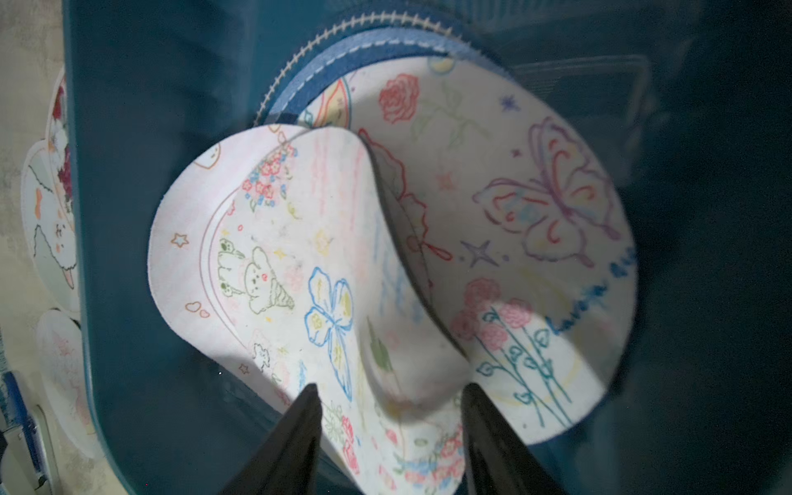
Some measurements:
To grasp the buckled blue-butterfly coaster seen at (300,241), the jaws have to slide left.
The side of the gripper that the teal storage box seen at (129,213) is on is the left.
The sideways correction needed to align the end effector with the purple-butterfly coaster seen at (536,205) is 5.7 cm to the right.
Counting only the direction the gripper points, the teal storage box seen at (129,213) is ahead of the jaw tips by 7.9 cm.
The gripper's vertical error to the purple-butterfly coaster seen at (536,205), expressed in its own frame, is 5.2 cm up.
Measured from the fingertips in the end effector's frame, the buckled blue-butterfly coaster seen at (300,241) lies 5.1 cm to the left, 2.2 cm up and 7.4 cm forward.
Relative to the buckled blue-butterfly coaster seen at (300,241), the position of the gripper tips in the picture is lower.
